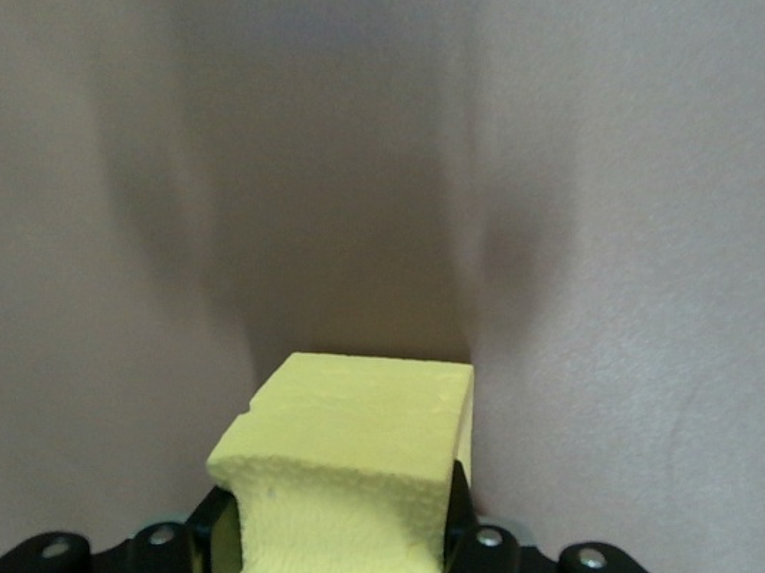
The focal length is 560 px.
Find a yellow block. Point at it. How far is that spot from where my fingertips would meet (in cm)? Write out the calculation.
Where the fingertips would meet: at (346, 506), depth ≈ 16.4 cm
Yellow block: at (337, 461), depth ≈ 13.0 cm
Forward = object depth - fingertip depth = 13.0 - 16.4 = -3.4 cm
Right of the fingertips ≈ 0.0 cm
Down from the fingertips ≈ -2.4 cm
Distance = sqrt(forward^2 + right^2 + down^2) = sqrt((-3.4)^2 + 0.0^2 + (-2.4)^2) = 4.2 cm
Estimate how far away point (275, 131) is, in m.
0.17
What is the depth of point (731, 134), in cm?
14.3
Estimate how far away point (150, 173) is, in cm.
18.3
